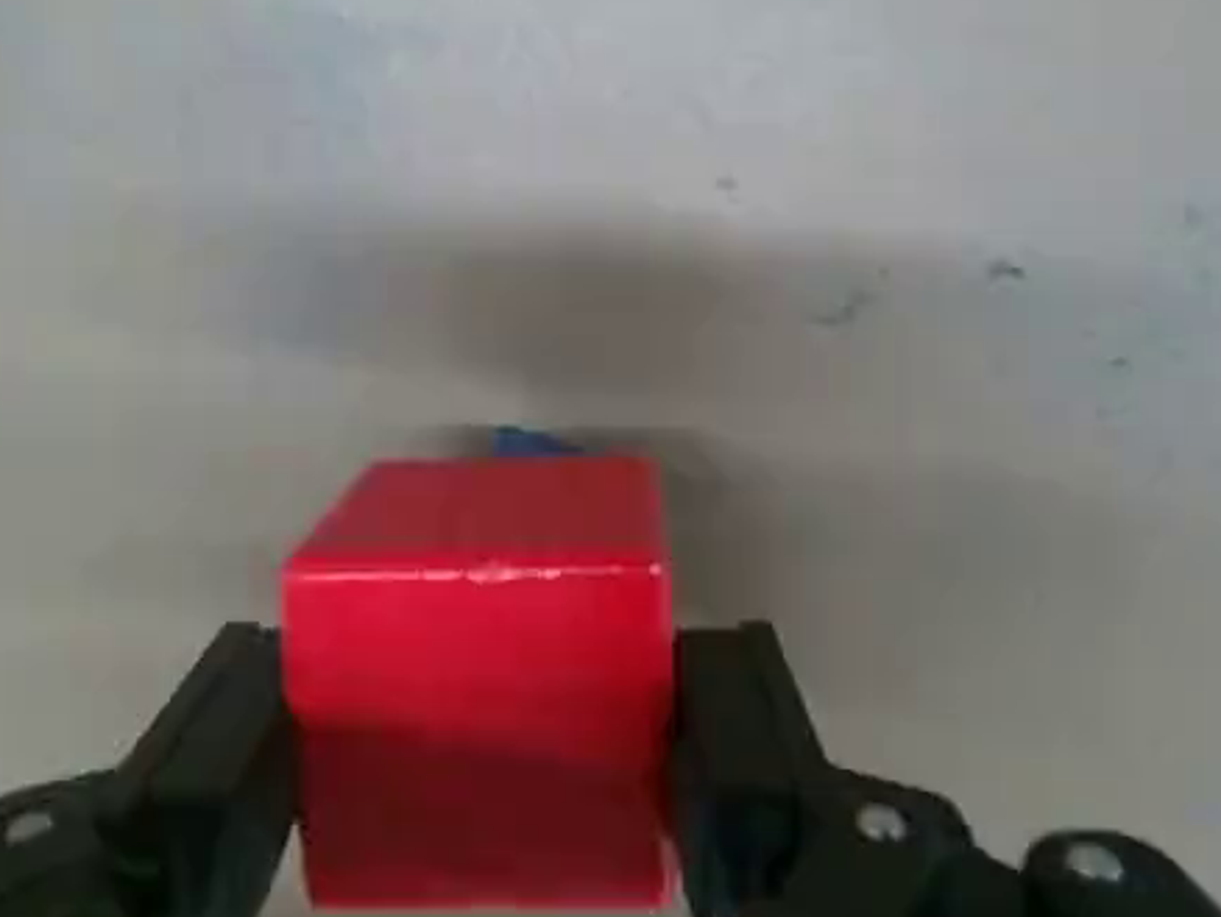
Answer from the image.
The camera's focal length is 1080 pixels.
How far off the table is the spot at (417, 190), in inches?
Roughly 0 inches.

